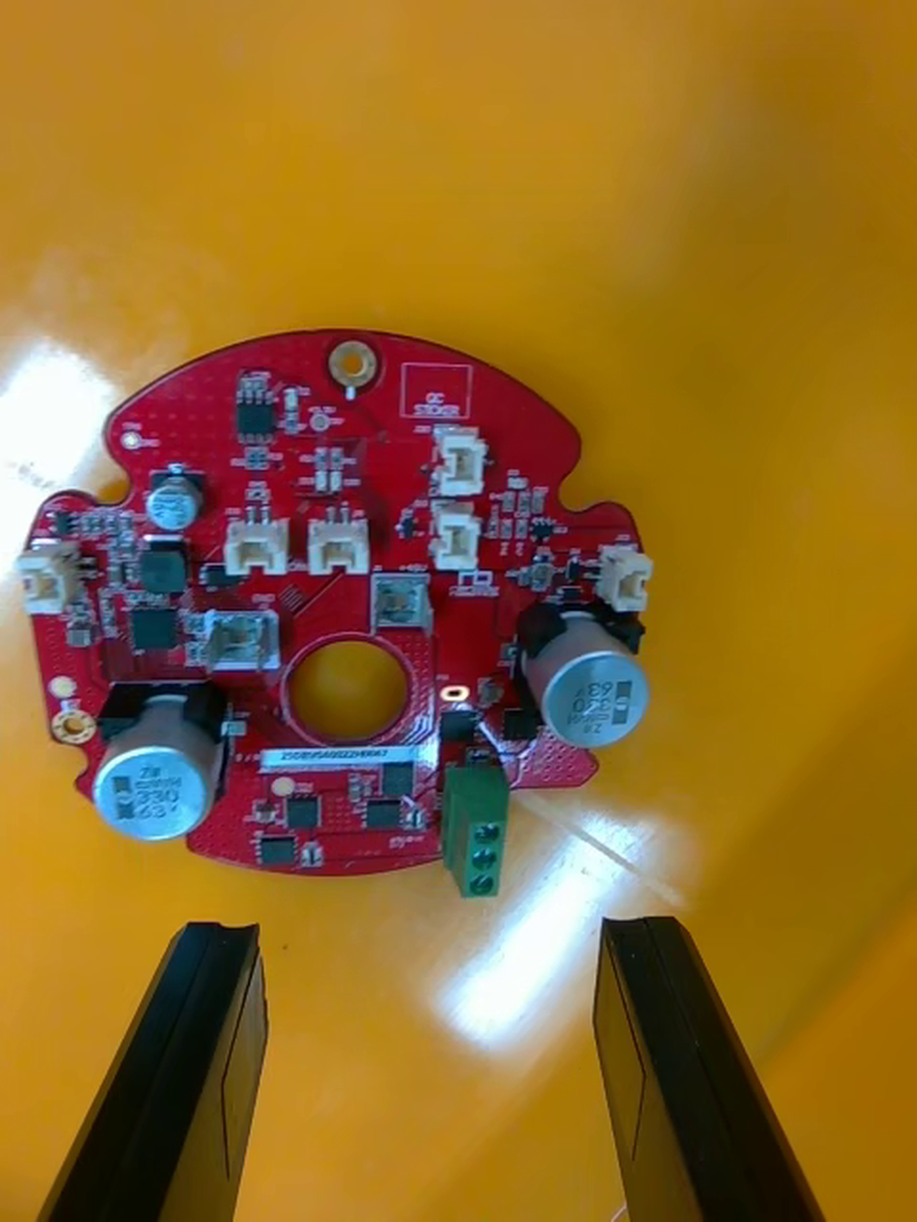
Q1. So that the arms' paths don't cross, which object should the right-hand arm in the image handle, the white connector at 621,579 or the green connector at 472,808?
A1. the white connector

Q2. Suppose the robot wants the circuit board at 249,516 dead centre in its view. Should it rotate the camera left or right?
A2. left

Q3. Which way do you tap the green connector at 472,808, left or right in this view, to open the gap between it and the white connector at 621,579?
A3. left

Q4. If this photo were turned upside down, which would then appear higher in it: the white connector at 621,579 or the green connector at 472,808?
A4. the green connector

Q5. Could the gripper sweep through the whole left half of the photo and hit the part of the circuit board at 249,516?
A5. yes

